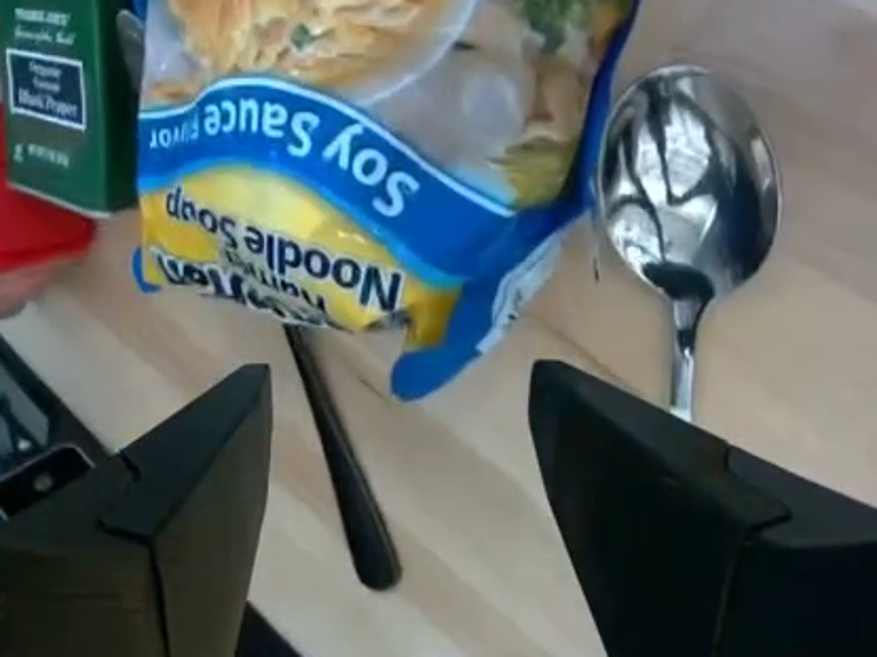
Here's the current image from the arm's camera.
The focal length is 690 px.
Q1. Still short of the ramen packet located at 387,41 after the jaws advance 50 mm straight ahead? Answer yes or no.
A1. no

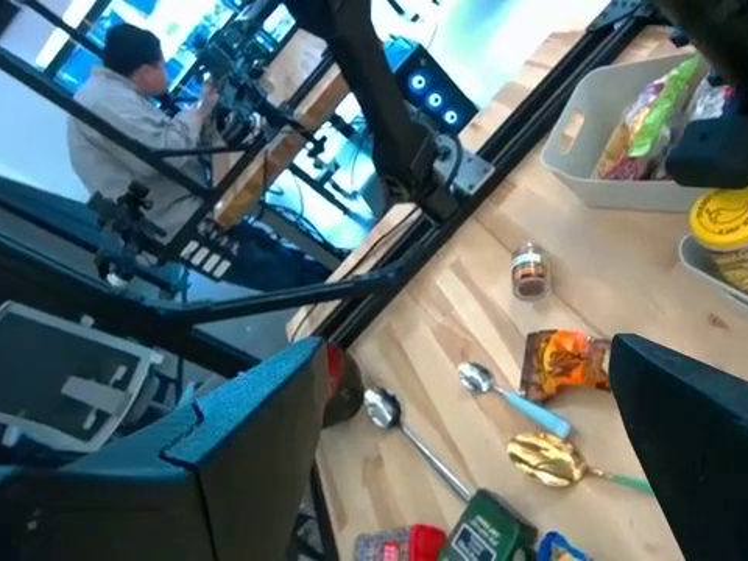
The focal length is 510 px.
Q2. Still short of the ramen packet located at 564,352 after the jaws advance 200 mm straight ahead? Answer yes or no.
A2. yes

